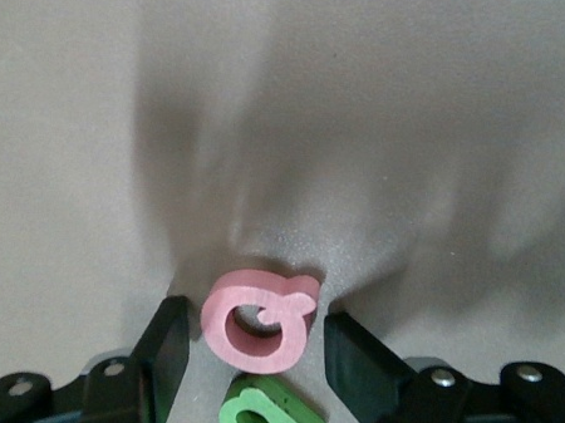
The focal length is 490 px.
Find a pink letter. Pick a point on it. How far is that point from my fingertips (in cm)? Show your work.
Where the fingertips would meet: at (261, 320), depth ≈ 16.4 cm
Pink letter: at (285, 301), depth ≈ 13.3 cm
Forward = object depth - fingertip depth = 13.3 - 16.4 = -3.1 cm
Right of the fingertips ≈ 0.9 cm
Down from the fingertips ≈ -1.6 cm
Straight-line distance = sqrt(forward^2 + right^2 + down^2) = sqrt((-3.1)^2 + 0.9^2 + (-1.6)^2) = 3.6 cm
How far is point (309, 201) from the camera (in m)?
0.132
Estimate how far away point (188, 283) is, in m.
0.149
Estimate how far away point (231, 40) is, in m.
0.121
